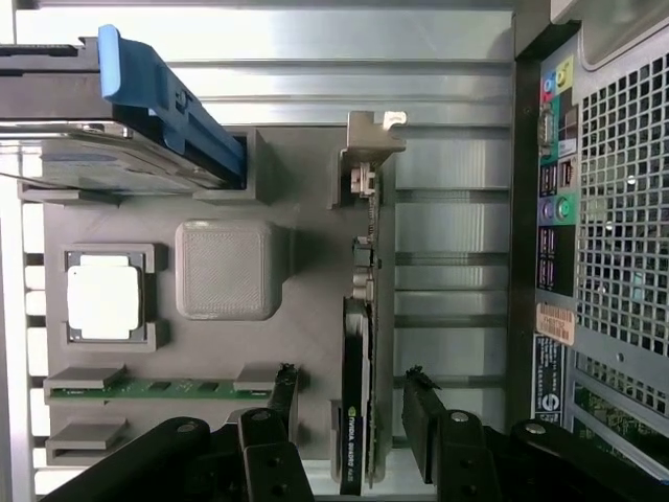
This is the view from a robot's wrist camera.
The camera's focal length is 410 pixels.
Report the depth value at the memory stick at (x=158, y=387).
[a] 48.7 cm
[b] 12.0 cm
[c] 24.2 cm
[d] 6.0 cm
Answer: c
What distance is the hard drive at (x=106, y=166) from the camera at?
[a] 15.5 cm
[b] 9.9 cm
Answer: a
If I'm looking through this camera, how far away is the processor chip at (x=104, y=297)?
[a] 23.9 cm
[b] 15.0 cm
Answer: a
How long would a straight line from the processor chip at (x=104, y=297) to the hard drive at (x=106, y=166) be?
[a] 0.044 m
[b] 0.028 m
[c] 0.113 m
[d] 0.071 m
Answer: c
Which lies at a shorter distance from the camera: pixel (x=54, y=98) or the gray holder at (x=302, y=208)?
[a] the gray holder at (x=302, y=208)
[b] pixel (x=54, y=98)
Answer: b
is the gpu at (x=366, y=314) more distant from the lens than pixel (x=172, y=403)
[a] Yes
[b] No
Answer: b
